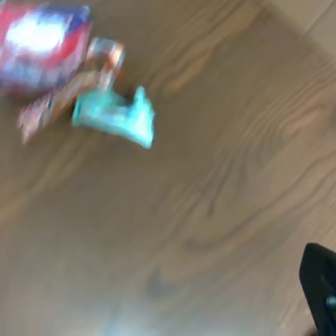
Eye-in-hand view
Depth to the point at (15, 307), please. Approximately 37.0 centimeters.
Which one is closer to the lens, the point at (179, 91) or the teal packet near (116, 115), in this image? The teal packet near (116, 115).
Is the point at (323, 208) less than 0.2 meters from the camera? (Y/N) N.
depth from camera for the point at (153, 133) Approximately 45.6 centimeters.
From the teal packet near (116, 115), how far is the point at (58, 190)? Approximately 13.4 centimeters.
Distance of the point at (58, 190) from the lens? Approximately 41.4 centimeters.
